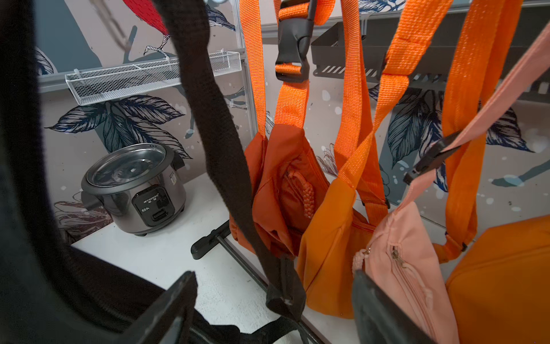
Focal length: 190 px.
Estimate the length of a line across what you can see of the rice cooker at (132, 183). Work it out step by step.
Physical size ≈ 23.3 cm
Opposite edges: (131, 145), (135, 234)
Size in pixels = √((135 - 131)² + (234 - 145)²) = 89 px
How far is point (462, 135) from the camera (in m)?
0.160
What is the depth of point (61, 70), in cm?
46.5
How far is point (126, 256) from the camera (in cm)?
48.7
